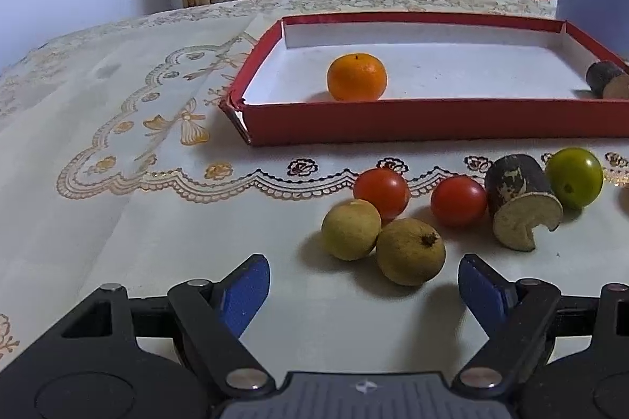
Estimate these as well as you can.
| estimated width of the red tomato seen at column 458, row 199 | 2.7 cm |
| distance the shallow red box seen at column 464, row 74 to the red tomato seen at column 458, row 199 | 19.4 cm |
| depth of the shallow red box seen at column 464, row 74 | 34.8 cm |
| camera range to the green tomato seen at column 574, row 170 | 19.4 cm |
